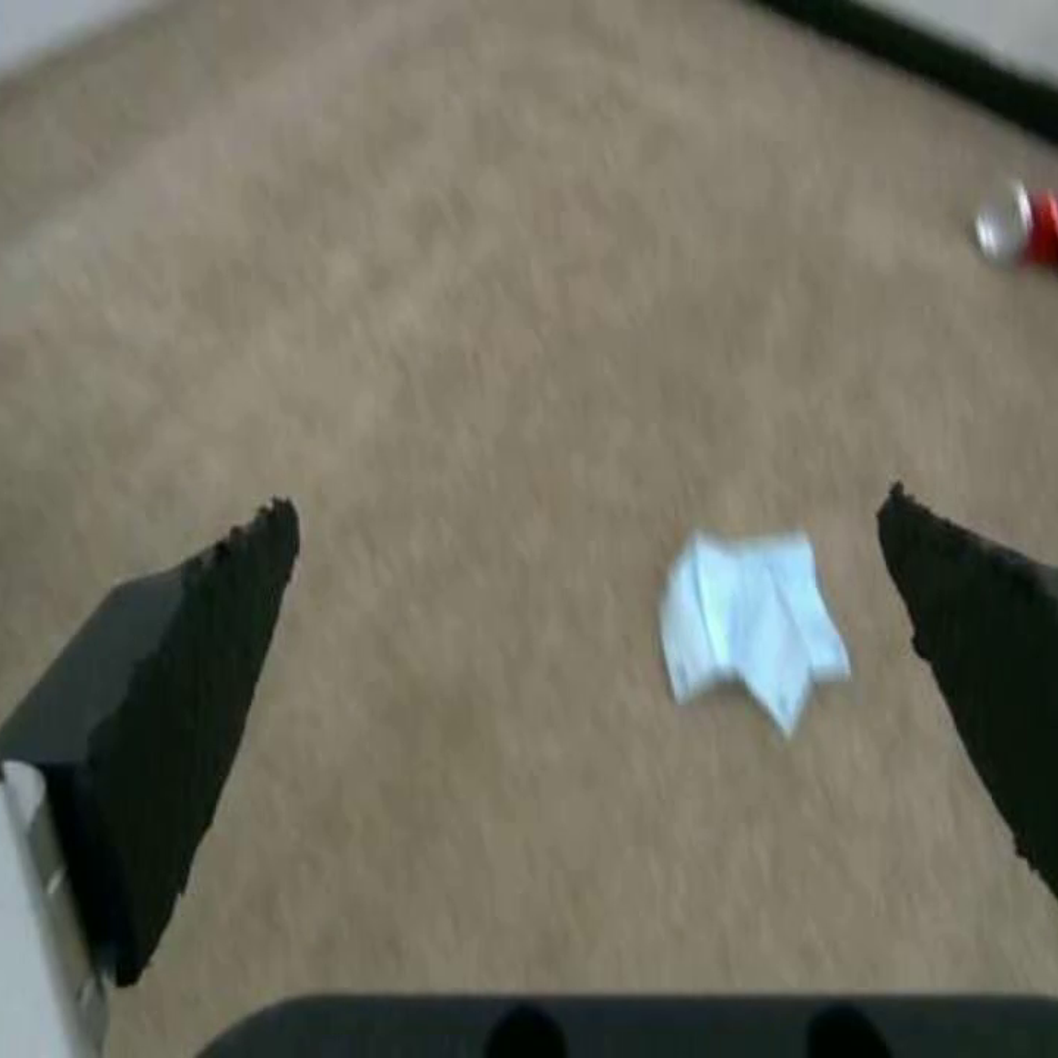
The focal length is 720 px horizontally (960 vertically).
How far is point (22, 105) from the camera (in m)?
0.64
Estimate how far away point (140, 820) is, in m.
0.08
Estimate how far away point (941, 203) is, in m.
0.80
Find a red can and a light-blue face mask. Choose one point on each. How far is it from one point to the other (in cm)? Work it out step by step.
Red can: at (1048, 234), depth ≈ 73.1 cm
Light-blue face mask: at (754, 623), depth ≈ 46.3 cm
Offset in the image plane ≈ 47.0 cm
Depth offset = 73.1 - 46.3 = 26.8 cm
Total distance = sqrt(offset in the image plane^2 + depth offset^2) = sqrt(47.0^2 + 26.8^2) = 54.1 cm
